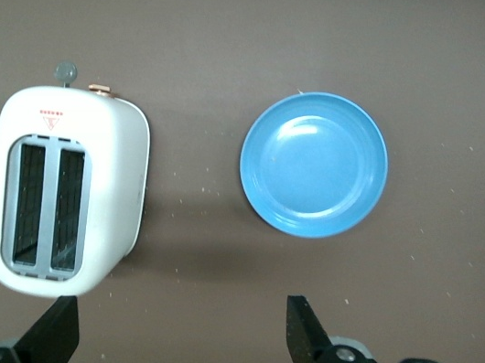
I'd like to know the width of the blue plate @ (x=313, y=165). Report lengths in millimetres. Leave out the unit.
199
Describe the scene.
A white two-slot toaster and an empty round blue plate sit on a brownish-grey surface scattered with small pale specks. The toaster is at the left and the plate is to its right. Black gripper fingers show along the bottom edge.
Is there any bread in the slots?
No, none is visible.
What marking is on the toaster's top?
A small red triangle symbol with red lettering
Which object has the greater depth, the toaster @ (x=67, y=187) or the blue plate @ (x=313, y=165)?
blue plate
